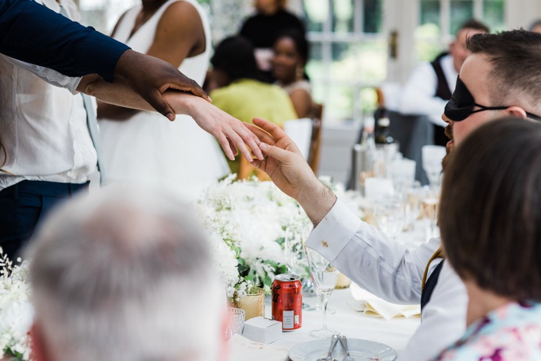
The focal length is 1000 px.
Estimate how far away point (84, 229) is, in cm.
128.3
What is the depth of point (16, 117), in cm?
236.0
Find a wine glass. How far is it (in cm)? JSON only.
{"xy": [322, 286], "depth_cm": 216.6}
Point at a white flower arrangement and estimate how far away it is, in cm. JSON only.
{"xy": [252, 232], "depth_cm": 235.7}
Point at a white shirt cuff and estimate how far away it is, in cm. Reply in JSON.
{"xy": [334, 231], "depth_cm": 217.1}
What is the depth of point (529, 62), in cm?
193.1
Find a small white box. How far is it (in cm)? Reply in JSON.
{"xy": [262, 330], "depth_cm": 206.5}
